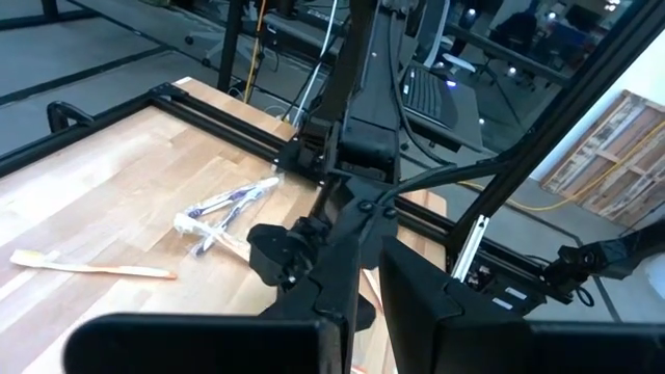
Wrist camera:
Prompt: Now find how far the point at (180, 292) is from the point at (314, 182). In inches, please. Number only.
Response: 14.2

Prompt: Now find how far the point at (51, 73) is from the point at (22, 183). In inches, please. Number only.
Response: 85.8

Prompt: Now find how far the point at (558, 52) is from the point at (470, 223). In inches, please. Number only.
Response: 130.7

Prompt: Would you say the point at (314, 182) lies more than 14 inches from where the camera is?
Response: yes

